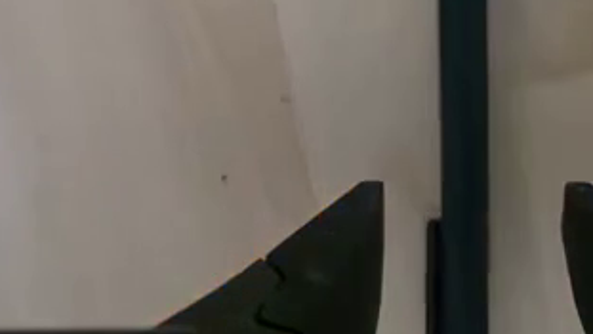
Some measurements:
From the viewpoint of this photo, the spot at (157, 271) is 16.8 centimetres away.
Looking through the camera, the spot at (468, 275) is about 13.1 centimetres away.
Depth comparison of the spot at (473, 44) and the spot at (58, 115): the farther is the spot at (58, 115).
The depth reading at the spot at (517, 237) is 13.0 centimetres.
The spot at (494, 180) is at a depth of 12.9 centimetres.
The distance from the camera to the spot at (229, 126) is 15.0 centimetres.
